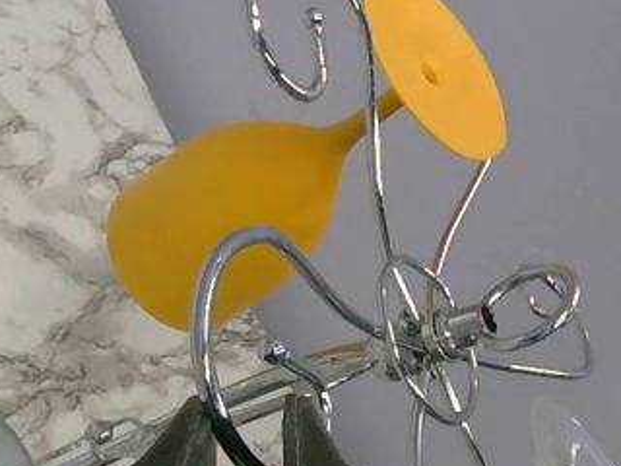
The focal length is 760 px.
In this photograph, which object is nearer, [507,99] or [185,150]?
[185,150]

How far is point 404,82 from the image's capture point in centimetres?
26.0

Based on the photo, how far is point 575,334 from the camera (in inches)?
25.63

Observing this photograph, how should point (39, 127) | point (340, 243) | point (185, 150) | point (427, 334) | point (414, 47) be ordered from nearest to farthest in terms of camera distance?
point (427, 334) → point (414, 47) → point (185, 150) → point (39, 127) → point (340, 243)

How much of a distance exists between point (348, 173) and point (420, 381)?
1.570 feet

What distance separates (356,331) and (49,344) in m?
0.318

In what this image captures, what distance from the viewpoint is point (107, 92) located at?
690mm

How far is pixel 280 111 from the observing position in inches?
28.71

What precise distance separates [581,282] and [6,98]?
1.587 ft

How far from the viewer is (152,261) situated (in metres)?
0.344

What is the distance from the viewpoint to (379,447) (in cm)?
75.4

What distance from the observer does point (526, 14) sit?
0.623 metres

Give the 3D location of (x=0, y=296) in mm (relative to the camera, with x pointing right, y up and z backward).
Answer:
(-208, -42, -502)

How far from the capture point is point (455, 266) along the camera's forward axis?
2.254 feet

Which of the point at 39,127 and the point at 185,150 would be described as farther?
the point at 39,127

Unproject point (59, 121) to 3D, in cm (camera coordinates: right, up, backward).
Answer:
(-20.4, 8.9, -62.1)

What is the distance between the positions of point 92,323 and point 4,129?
158 mm

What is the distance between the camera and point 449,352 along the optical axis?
235 millimetres

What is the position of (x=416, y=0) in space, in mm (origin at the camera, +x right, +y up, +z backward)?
(39, 85, -293)

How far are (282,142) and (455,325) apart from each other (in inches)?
4.75

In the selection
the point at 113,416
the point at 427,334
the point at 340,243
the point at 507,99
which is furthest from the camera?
the point at 340,243

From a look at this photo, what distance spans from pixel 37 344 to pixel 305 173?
11.31 inches

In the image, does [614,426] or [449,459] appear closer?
[614,426]
